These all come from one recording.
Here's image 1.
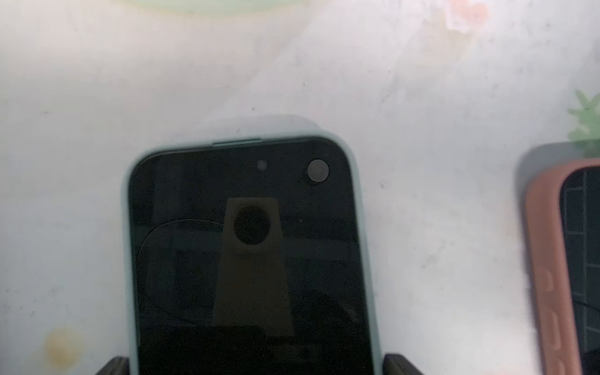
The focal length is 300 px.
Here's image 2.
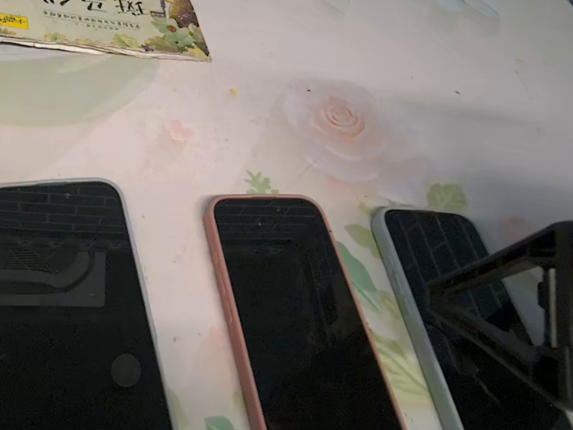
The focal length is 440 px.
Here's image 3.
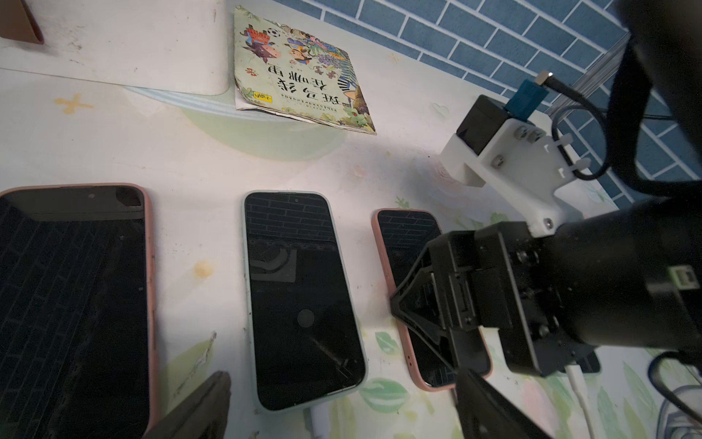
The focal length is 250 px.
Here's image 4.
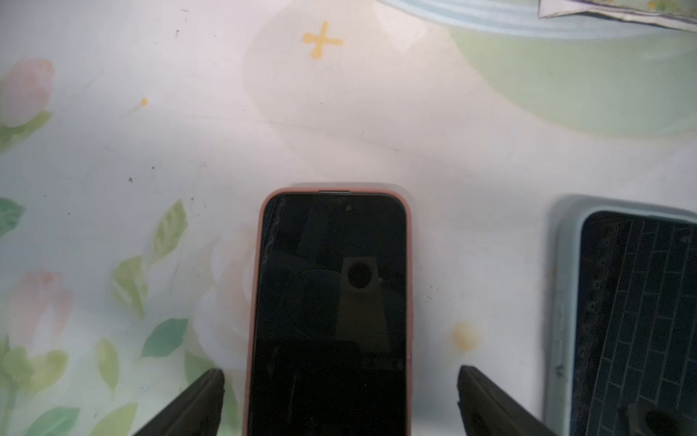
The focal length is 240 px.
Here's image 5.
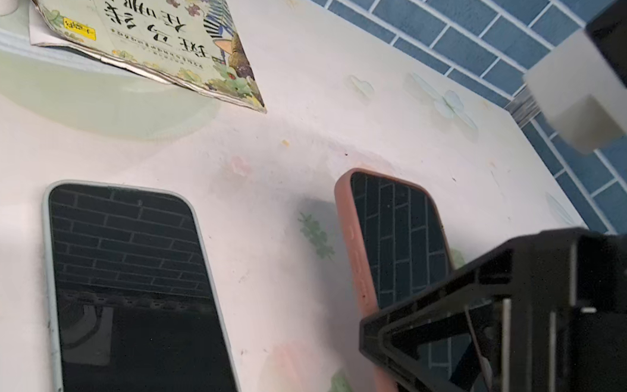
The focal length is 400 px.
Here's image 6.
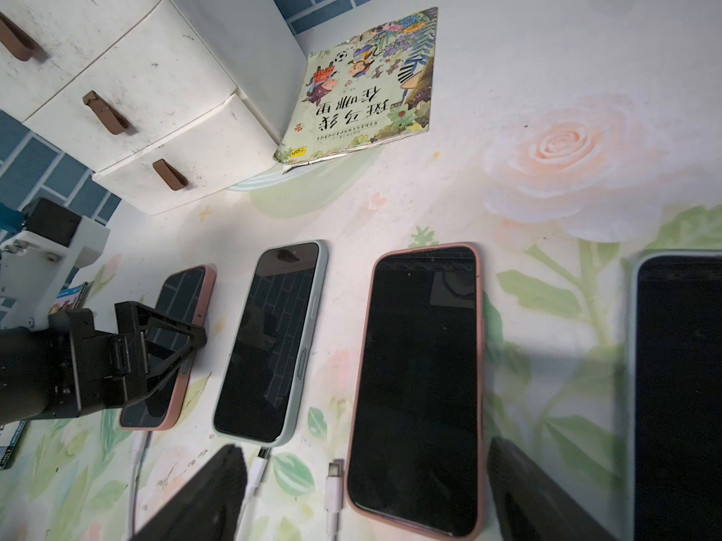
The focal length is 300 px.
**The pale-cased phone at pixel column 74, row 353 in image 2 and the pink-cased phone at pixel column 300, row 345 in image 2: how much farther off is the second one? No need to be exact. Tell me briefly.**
6 cm more distance.

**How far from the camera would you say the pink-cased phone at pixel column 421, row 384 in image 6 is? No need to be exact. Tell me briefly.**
Roughly 17 cm.

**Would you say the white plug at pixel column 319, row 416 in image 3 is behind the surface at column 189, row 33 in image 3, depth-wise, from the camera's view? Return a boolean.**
false

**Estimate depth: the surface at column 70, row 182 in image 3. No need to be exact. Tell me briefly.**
Roughly 16 cm.

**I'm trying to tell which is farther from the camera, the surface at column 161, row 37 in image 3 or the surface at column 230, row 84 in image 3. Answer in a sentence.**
The more distant is the surface at column 230, row 84 in image 3.

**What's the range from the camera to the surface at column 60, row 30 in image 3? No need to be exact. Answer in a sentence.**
The surface at column 60, row 30 in image 3 sits about 18 cm away.

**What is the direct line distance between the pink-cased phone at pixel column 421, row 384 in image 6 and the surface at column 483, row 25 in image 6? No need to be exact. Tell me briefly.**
roughly 33 cm

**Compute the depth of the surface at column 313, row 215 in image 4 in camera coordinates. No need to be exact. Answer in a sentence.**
I'd say 12 cm.

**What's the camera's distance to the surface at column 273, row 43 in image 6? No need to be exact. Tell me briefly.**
Somewhere near 37 cm.

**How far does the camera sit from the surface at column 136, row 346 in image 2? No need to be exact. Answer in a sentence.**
It's roughly 19 cm from the lens.

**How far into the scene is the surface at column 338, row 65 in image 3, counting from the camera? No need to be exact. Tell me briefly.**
Maybe 36 cm.

